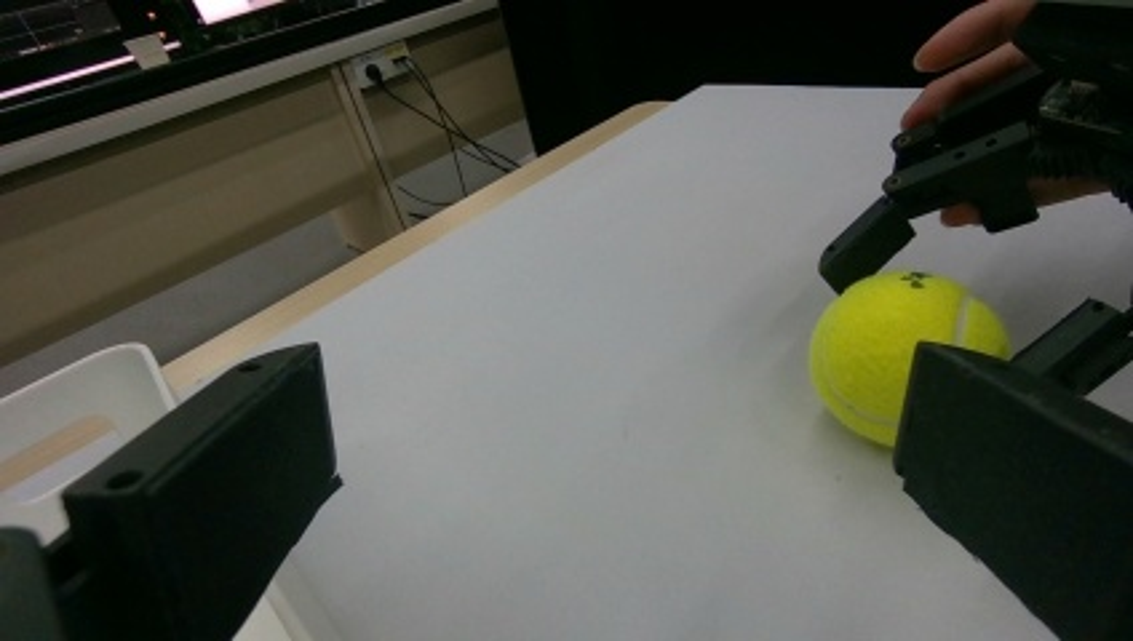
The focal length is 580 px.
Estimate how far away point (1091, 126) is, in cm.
18.3
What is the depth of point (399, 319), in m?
0.40
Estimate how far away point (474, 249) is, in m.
0.47
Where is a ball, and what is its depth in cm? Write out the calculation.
Position in the image: (901, 308)
Edges: (823, 403), (966, 291)
Size in the image = √((966 − 823)² + (403 − 291)²) = 182 px
True size ≈ 6.4 cm
Distance = focal length × true size ÷ size in the image = 580 × 6.4 ÷ 182 = 20.4 cm
